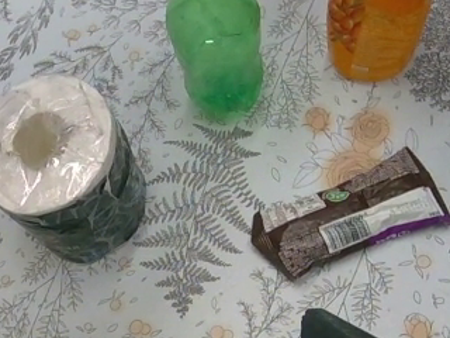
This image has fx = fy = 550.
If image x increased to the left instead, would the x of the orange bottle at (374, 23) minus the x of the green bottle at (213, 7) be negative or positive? negative
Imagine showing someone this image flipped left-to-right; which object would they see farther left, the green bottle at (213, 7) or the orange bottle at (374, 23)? the orange bottle
